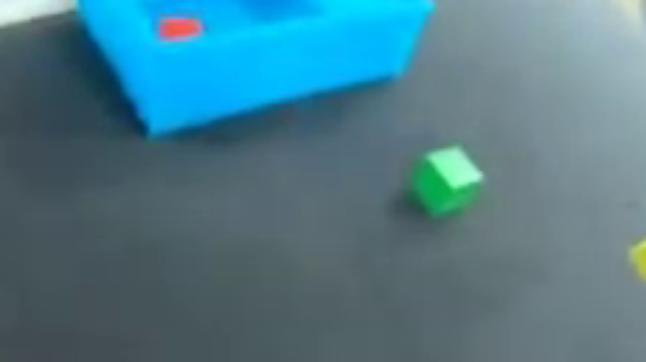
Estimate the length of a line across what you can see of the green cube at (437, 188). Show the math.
Physical size ≈ 4.8 cm
Opposite edges: (417, 209), (468, 157)
Size in the image = √((468 - 417)² + (209 - 157)²) = 73 px
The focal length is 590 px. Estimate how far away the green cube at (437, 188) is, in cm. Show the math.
Depth = focal length · physical size / size in the image = 590 · 4.8 / 73 = 38.8 cm
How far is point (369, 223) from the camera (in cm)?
36.1
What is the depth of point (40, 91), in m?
0.379
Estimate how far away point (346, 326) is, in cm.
30.8
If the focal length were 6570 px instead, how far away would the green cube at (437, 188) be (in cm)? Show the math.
Depth = focal length · physical size / size in the image = 6570 · 4.8 / 73 = 432.0 cm
